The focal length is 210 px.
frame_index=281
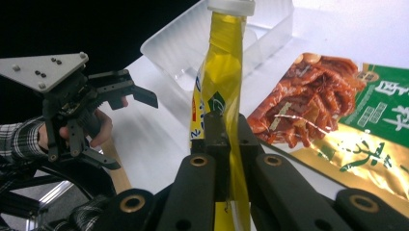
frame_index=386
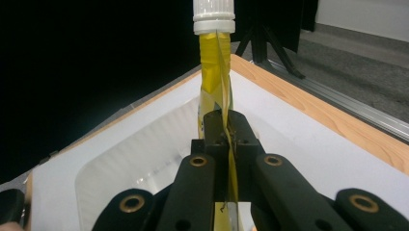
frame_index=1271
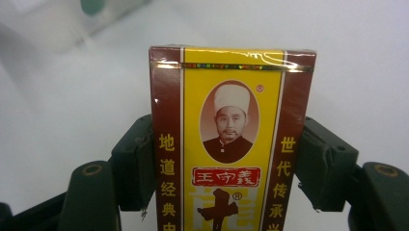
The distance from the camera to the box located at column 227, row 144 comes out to 3 inches.
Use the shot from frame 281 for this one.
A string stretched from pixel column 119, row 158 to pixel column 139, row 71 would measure 9 inches.
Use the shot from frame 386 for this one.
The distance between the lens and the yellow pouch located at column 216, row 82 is 4 inches.
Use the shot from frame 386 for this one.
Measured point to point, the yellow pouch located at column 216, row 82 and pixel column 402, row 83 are 60 inches apart.
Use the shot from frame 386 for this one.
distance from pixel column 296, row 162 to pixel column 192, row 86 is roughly 12 inches
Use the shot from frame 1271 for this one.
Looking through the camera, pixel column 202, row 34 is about 8 inches away.
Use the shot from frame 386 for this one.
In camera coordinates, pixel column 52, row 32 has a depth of 36 inches.
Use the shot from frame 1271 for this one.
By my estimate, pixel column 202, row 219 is 4 inches from the camera.
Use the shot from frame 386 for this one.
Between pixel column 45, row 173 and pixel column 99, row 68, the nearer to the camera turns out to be pixel column 45, row 173.
